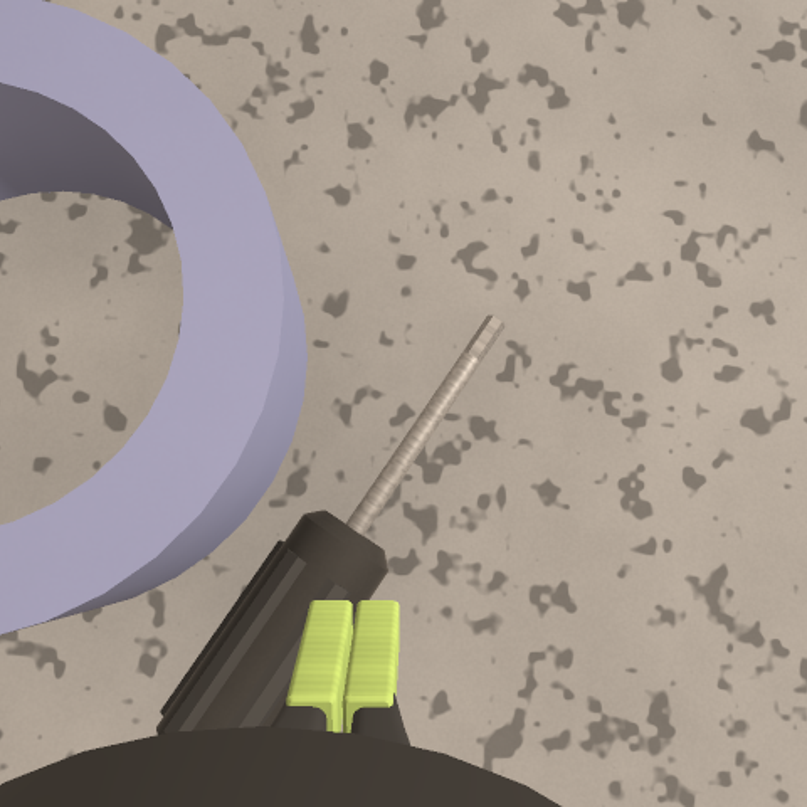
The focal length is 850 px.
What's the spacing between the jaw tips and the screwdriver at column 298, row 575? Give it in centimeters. 4.2 cm
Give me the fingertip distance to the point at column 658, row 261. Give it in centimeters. 11.8 cm
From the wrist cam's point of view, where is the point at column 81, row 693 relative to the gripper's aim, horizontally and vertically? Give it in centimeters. left 6.1 cm; down 4.3 cm
